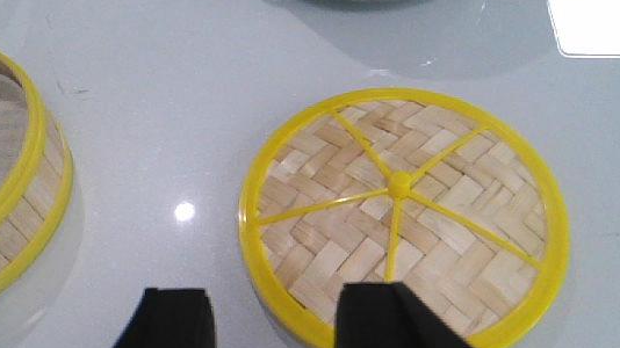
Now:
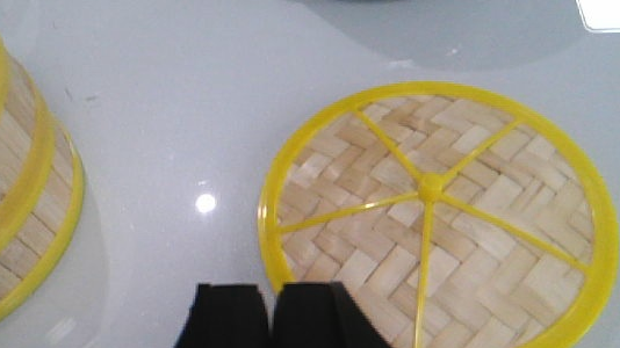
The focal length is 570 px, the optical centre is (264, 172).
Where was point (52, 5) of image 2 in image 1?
[45, 0]
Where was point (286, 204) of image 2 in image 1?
[265, 197]
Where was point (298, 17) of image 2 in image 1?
[283, 23]
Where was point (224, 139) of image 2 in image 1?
[208, 135]
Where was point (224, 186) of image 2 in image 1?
[207, 180]
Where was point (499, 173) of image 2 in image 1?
[463, 174]
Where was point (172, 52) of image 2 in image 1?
[161, 51]
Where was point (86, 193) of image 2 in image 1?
[74, 181]
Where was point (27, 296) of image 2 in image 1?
[14, 277]
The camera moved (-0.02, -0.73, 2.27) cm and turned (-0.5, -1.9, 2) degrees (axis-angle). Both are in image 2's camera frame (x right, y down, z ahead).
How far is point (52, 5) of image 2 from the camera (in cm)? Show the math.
In image 1: (45, 0)
Lens distortion: small
Without the rotation = (45, 0) rotated by (0.5, 1.9, -2) degrees = (60, 4)
Disparity in x = 60 − 52 = 8 px, too small to triangulate
Depth ≈ 56.1 cm
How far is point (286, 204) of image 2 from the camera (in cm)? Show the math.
In image 1: (265, 197)
Lens distortion: small
Without the rotation = (265, 197) rotated by (0.5, 1.9, -2) degrees = (285, 192)
Disparity in y = 192 − 204 = -12 px
Pixels from centre = 192 − 172 = 20 px
Depth = (focal length × move down − pixels from centre × move ahead) / disparity = (570 × (-0.73) − 20 × 2.27) / (-12) = (-416.1 − 45.4) / (-12) = -461.5 / (-12) = 38.5 cm
